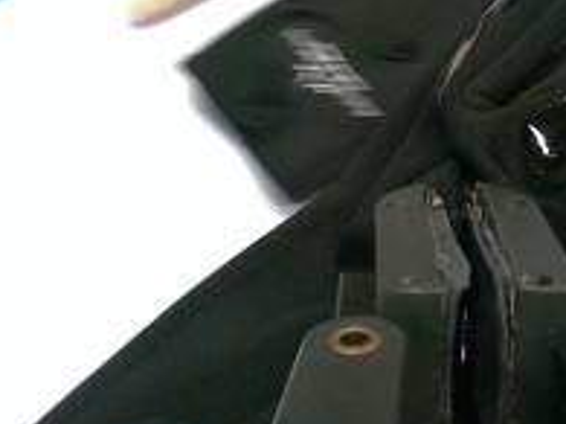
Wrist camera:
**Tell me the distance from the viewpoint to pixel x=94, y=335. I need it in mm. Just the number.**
223

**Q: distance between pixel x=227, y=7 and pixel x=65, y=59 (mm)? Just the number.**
76

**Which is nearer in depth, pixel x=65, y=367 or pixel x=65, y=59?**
pixel x=65, y=367

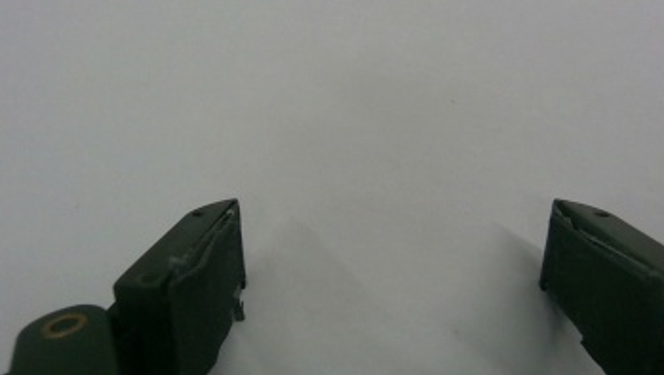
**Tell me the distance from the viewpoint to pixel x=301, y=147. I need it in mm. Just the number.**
127

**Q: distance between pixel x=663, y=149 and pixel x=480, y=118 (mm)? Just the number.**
56

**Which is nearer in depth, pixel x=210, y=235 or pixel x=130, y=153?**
pixel x=210, y=235

